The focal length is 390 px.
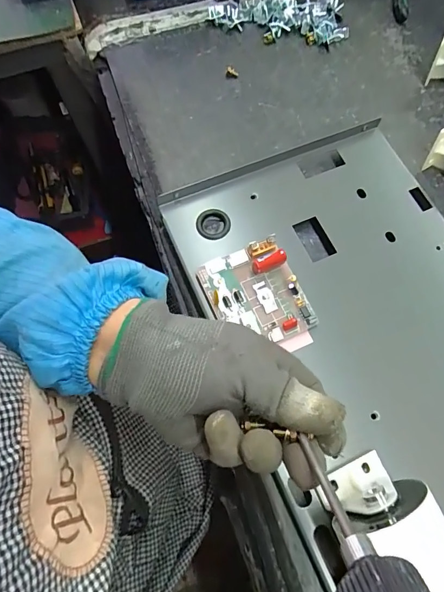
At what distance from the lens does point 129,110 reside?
38.9 centimetres

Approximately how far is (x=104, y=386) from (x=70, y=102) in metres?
0.459

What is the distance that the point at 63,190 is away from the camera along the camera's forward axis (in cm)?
90.7

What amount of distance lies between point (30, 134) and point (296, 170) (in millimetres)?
817

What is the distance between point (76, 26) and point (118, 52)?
0.065m

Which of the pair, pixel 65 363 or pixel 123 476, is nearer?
pixel 65 363

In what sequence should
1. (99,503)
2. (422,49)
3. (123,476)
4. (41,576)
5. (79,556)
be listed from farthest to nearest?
(422,49) > (123,476) > (99,503) > (79,556) > (41,576)

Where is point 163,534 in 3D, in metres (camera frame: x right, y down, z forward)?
(-0.056, 0.229, 0.391)

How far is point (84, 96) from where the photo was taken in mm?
502

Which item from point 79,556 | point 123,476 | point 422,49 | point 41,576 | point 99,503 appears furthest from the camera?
point 422,49

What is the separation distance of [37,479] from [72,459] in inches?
1.86

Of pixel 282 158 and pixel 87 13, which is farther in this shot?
pixel 87 13

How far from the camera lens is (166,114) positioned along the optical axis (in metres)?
0.388

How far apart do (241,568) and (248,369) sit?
94.6cm

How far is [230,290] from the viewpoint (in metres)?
0.311

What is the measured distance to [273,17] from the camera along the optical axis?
432 mm

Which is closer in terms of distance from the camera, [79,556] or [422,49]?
[79,556]

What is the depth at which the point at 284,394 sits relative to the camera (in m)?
0.214

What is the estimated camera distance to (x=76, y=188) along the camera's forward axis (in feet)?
2.963

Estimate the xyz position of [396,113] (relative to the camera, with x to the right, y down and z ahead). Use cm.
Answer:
(19.2, -20.1, 40.8)

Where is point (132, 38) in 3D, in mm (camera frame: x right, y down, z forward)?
(-99, -289, 418)

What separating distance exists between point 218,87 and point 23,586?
425 millimetres

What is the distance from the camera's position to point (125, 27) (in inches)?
16.38
